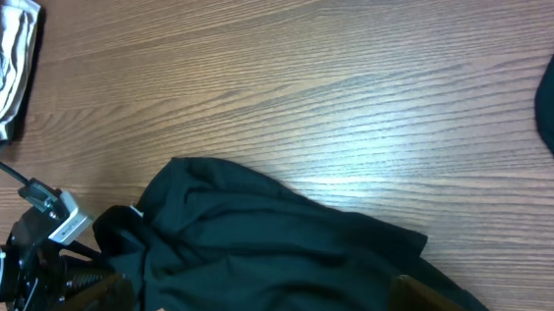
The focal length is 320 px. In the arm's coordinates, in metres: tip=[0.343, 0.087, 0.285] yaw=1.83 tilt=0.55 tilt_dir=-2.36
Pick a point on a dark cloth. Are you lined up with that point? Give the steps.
Dark cloth: at (269, 268)
Where the gripper would land: (333, 216)
Offset right in the image ≈ -0.073 m
Offset up in the image ≈ -0.064 m
Image right, in the arm's axes = (cos(yaw), sin(yaw)) = (cos(1.83), sin(1.83)) = (-0.256, 0.967)
Image up, in the arm's axes = (-sin(yaw), cos(yaw)) = (-0.967, -0.256)
Move = offset right * image right + offset up * image up = -0.073 * (-0.256, 0.967) + (-0.064) * (-0.967, -0.256) = (0.081, -0.054) m
Target = tip + move = (0.343, 0.087) + (0.081, -0.054) = (0.424, 0.033) m
Distance to move = sqrt(0.081^2 + (-0.054)^2) = 0.097 m
Lined up (within 0.02 m)? 0.097 >= 0.02, so no
